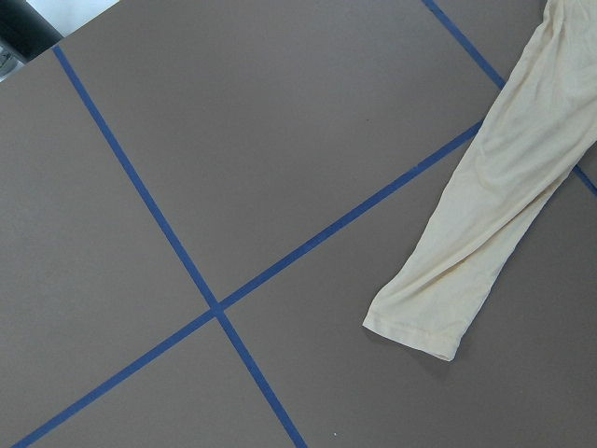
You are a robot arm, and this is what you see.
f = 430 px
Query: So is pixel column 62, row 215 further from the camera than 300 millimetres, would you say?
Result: yes
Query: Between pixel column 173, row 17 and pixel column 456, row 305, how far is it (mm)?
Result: 473
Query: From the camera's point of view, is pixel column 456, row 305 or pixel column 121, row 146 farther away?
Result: pixel column 121, row 146
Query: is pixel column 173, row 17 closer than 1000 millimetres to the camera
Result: yes
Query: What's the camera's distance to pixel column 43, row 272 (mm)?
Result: 495
